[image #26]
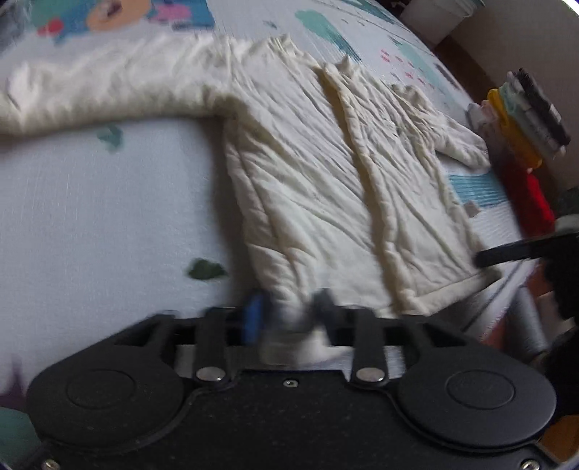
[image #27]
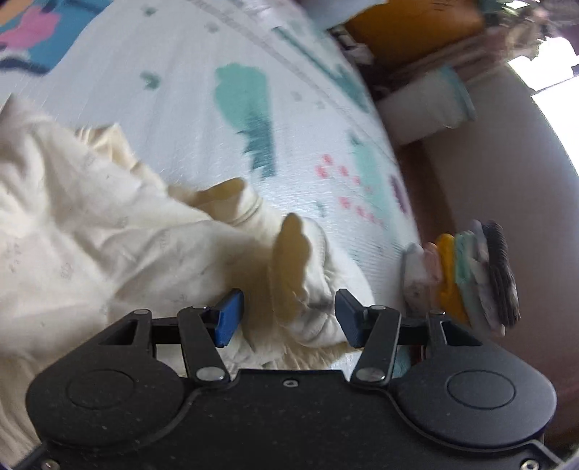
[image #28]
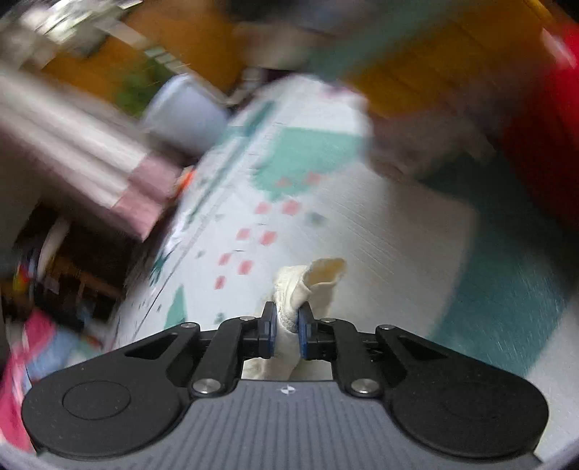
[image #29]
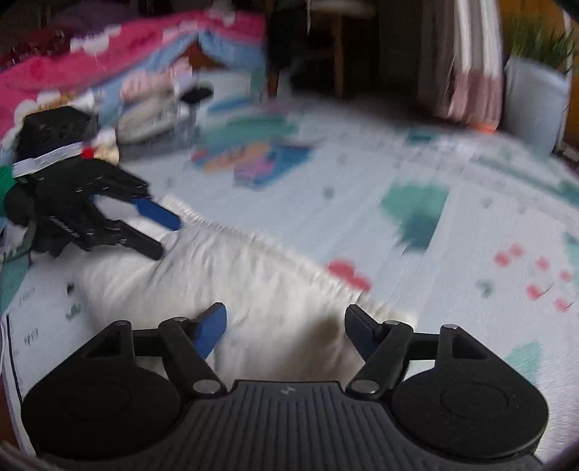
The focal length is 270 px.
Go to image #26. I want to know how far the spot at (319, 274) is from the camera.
That's 17.0 centimetres.
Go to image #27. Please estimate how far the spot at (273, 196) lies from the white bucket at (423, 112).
Close to 117.8 centimetres.
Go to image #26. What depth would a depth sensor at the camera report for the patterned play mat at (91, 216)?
That's 16.0 centimetres.
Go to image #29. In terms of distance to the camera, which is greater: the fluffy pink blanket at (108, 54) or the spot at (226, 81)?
Probably the spot at (226, 81).
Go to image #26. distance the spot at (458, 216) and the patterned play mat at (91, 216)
Looks like 36.7 centimetres.
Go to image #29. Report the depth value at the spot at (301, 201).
Maybe 37.8 centimetres.
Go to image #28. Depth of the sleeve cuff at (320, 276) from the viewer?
The sleeve cuff at (320, 276) sits about 14.5 centimetres away.
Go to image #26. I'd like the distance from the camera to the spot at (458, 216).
I'd estimate 27.7 centimetres.
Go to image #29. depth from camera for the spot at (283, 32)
Around 94.7 centimetres.
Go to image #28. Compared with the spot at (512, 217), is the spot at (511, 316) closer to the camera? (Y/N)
Y.
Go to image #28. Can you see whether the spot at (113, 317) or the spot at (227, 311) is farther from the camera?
The spot at (113, 317) is the farther one.
